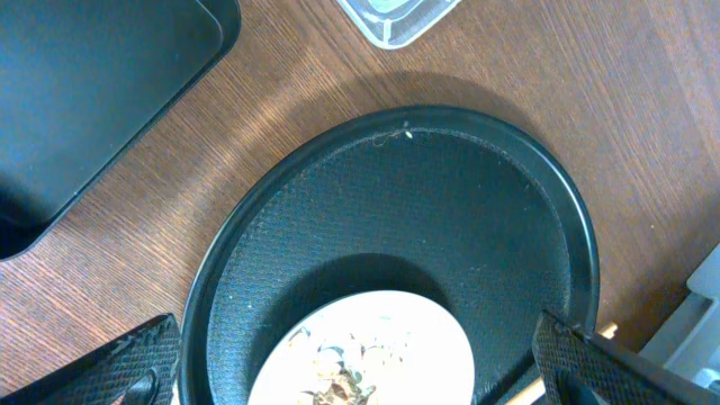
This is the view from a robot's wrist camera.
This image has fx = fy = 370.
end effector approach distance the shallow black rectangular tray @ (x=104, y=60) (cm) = 15
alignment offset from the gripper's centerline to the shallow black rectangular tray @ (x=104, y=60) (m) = 0.15 to the left and 0.05 up
